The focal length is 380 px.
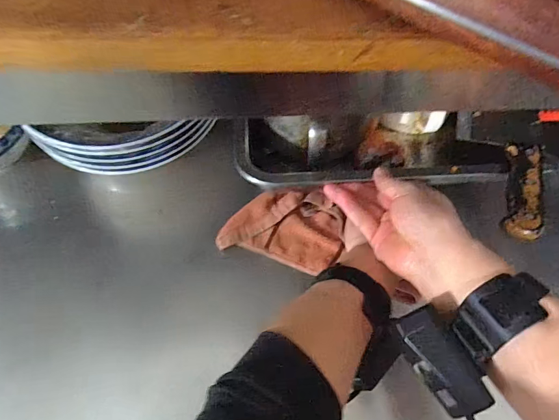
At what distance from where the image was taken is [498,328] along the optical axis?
22.7 centimetres

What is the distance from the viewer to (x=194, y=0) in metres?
0.135

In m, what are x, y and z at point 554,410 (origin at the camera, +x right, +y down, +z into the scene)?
(0.155, 0.113, 0.200)

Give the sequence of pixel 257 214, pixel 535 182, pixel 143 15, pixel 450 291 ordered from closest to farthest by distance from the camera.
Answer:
pixel 143 15 → pixel 450 291 → pixel 535 182 → pixel 257 214

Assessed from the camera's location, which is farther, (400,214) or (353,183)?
(353,183)

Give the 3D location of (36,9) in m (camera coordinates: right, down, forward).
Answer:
(-0.078, -0.065, 0.129)

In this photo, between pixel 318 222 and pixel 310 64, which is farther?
pixel 318 222

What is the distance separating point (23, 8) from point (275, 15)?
0.082 m

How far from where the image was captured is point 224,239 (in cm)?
41.8

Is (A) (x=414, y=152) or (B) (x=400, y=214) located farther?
(A) (x=414, y=152)

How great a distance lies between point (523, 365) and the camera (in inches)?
8.48

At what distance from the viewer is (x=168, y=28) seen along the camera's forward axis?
5.07 inches

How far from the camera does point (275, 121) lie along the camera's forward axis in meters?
0.397

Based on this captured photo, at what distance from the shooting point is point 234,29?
0.129m

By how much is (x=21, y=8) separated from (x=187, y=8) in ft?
0.172

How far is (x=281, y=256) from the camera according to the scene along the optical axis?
0.418 metres

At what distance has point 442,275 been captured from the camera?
0.876ft

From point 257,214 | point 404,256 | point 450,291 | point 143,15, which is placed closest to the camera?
point 143,15

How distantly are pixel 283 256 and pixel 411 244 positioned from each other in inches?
6.49

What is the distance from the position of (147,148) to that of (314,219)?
0.192 metres

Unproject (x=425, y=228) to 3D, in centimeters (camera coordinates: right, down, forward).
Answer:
(11.2, 1.4, 28.2)

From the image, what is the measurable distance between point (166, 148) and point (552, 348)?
35.6cm
